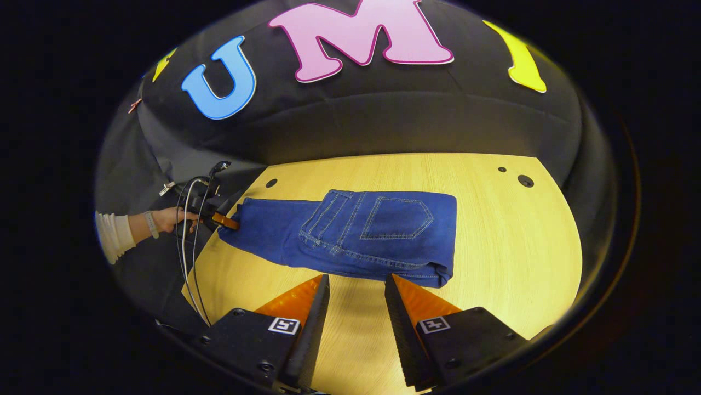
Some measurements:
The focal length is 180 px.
In this image, the depth of pixel 291,230 is roughly 42.0 cm.
Seen from the camera, pixel 495,186 lies at a depth of 34.2 cm.
Measured point to point, pixel 291,230 and pixel 286,103 are 39.3 cm apart.
Pixel 240,259 sits 40.3 cm from the camera.
Pixel 315,199 has a depth from the camera of 49.4 cm.
